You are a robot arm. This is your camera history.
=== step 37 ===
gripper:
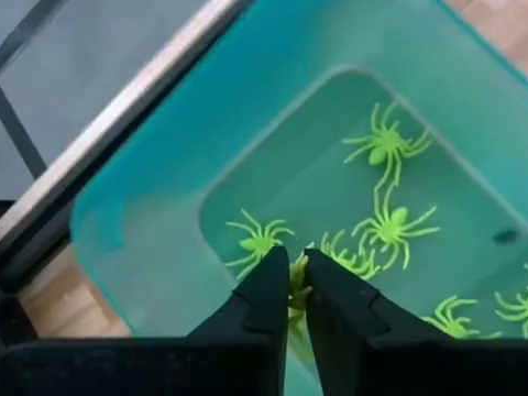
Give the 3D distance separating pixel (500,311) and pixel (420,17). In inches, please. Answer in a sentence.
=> I'd say 4.8 inches.
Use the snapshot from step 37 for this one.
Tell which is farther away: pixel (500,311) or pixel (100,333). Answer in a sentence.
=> The more distant is pixel (100,333).
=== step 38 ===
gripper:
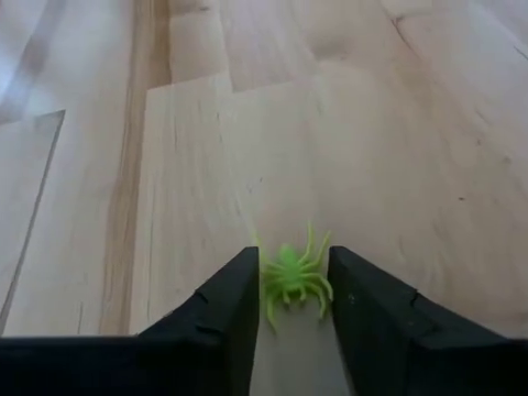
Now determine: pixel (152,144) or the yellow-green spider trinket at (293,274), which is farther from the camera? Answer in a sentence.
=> The farther one is pixel (152,144).
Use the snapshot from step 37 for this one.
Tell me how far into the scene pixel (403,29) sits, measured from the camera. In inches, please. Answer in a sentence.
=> I'd estimate 5.8 inches.
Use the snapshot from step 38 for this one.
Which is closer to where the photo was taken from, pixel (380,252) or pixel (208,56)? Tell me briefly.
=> Closer: pixel (380,252)
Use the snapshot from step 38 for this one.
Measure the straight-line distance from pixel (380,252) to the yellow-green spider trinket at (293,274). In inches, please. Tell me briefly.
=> Around 1.1 inches, point to point.
